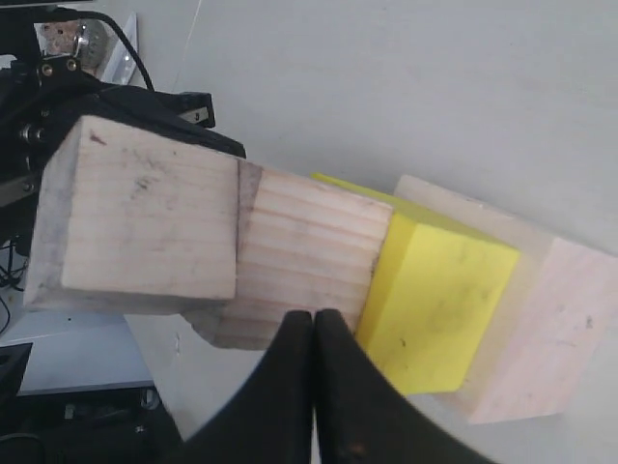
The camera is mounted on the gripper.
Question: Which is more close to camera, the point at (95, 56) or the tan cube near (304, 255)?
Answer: The tan cube near (304, 255).

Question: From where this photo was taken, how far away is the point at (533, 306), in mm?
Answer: 183 millimetres.

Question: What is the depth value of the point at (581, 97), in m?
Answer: 0.25 metres.

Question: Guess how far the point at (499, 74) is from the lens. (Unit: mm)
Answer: 294 millimetres.

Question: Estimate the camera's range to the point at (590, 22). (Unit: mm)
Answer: 256 millimetres.

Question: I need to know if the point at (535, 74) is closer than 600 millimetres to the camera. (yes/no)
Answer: Yes.

